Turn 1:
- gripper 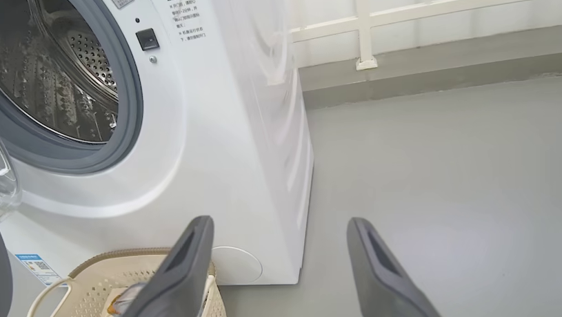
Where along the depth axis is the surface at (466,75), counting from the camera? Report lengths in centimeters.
Its depth is about 111.9 cm.
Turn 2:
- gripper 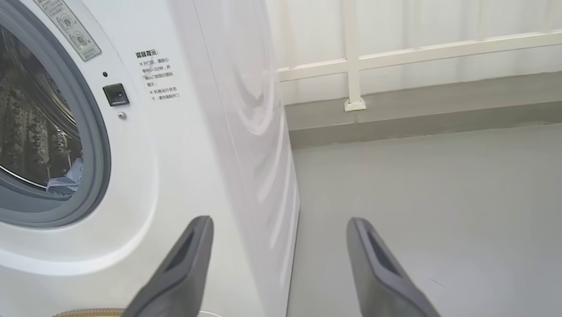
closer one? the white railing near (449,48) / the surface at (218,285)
The nearer one is the surface at (218,285).
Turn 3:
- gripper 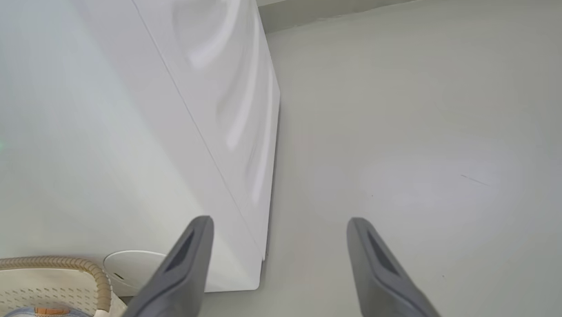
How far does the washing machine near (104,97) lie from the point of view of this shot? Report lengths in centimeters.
Its depth is about 21.1 cm.
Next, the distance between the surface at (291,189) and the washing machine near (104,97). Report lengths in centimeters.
approx 36.1 cm
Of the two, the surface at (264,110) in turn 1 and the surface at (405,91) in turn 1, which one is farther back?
The surface at (405,91) in turn 1 is further away.
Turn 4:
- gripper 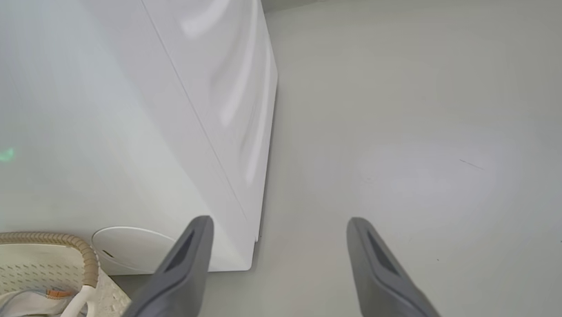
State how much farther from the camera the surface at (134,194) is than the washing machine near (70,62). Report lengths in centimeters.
I'd say 8.7 cm.
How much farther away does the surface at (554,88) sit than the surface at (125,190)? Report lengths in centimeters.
24.4 cm.
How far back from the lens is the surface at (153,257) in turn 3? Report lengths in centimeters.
34.5 cm or so.
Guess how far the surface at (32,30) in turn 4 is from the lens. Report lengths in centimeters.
19.2 cm or so.
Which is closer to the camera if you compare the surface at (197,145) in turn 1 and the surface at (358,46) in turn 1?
The surface at (197,145) in turn 1 is closer to the camera.
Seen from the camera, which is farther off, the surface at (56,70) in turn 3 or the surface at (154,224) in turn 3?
That's the surface at (154,224) in turn 3.
